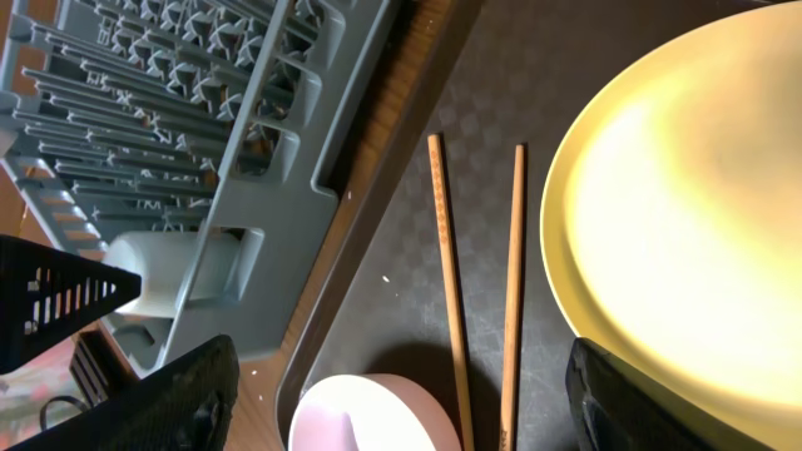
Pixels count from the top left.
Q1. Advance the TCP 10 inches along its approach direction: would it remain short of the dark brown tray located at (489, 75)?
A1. no

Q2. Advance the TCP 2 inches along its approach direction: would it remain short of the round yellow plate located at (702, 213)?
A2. yes

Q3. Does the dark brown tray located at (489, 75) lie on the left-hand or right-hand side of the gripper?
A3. The dark brown tray located at (489, 75) lies to the gripper's right.

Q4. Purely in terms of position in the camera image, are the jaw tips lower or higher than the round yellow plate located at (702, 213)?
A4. In the camera image, the jaw tips appear lower than the round yellow plate located at (702, 213).

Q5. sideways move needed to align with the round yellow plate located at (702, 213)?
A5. For the fingers to line up with the round yellow plate located at (702, 213), the hand should shift 5.8 inches to the right.

